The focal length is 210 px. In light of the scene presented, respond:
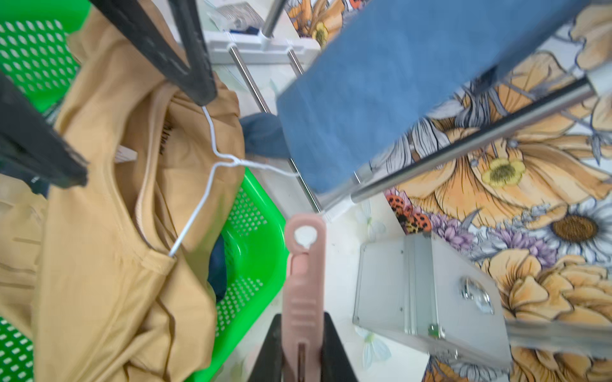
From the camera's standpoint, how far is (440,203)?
0.542 m

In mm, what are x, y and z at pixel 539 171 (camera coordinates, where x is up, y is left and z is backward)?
(50, -450, -403)

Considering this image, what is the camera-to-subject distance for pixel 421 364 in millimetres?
498

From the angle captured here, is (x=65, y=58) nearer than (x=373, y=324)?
Yes

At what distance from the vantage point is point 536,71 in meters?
0.364

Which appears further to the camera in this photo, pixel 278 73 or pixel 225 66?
pixel 278 73

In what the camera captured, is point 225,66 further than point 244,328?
Yes

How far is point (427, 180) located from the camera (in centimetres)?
54.6

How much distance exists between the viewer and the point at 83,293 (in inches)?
6.48

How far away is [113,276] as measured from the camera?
173 mm

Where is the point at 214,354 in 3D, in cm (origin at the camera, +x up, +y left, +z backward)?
(-13.7, 8.2, -20.2)

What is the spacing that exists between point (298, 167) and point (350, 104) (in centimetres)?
3.8

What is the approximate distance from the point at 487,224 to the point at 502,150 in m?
0.161

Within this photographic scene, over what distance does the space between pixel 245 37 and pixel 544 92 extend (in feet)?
1.801

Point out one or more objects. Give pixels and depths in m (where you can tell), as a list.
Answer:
- thin white wire hanger (205, 194)
- pale pink plastic spring clothespin (302, 280): 0.078 m

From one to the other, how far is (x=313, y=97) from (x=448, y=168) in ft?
1.731

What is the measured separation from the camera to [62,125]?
0.176m

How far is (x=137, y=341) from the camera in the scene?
161mm
